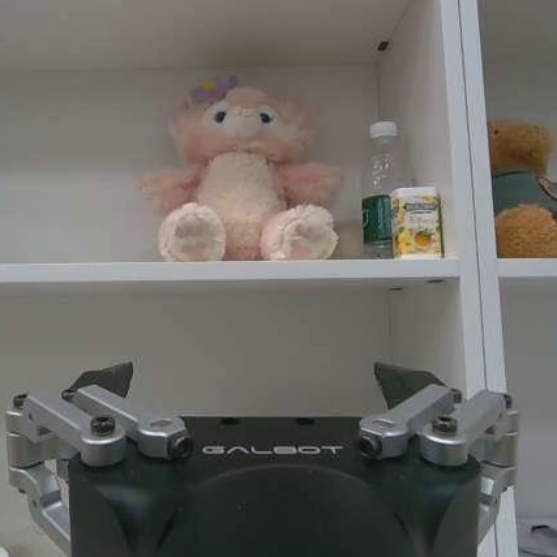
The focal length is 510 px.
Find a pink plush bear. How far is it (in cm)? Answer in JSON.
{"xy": [240, 202], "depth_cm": 59.5}
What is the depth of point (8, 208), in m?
0.752
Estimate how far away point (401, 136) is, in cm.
65.5
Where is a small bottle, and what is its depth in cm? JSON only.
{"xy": [385, 172], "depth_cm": 60.4}
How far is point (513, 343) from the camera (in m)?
0.718
